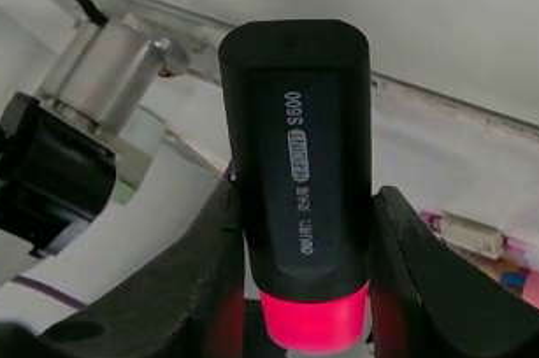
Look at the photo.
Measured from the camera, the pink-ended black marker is 112 millimetres away.
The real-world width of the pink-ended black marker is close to 26 millimetres.
